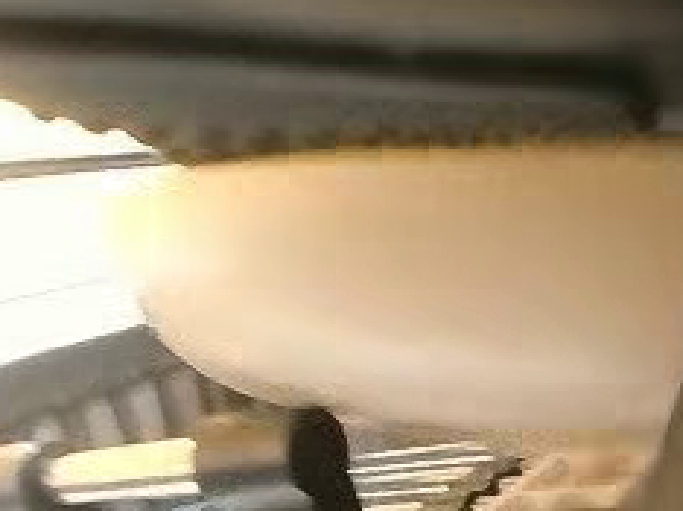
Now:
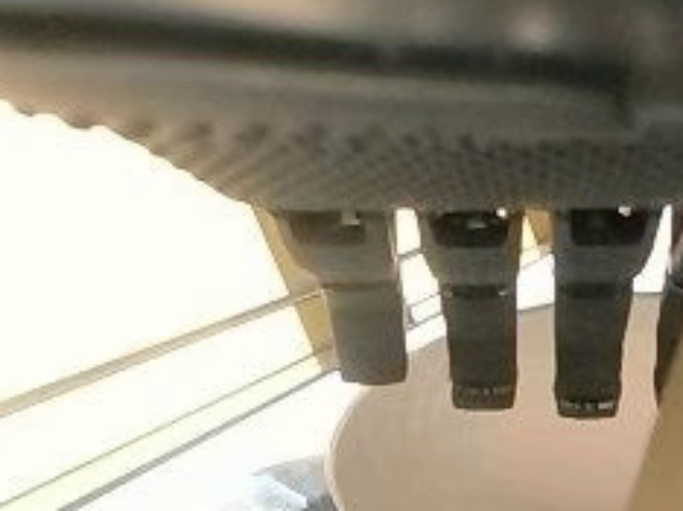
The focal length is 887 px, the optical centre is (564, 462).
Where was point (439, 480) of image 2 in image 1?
hidden
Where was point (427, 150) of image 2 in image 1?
on the gripper
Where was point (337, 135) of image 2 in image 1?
on the gripper
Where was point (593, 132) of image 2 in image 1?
on the gripper
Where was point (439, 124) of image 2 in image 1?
on the gripper
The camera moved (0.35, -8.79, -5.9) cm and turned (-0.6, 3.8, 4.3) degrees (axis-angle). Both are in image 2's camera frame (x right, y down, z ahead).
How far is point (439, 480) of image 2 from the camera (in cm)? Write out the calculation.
In image 1: hidden, so can't triangulate
Depth by eye ≈ 28.1 cm
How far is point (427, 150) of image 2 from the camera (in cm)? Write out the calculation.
In image 1: it moves with the camera, so can't triangulate
Depth by eye ≈ 6.9 cm
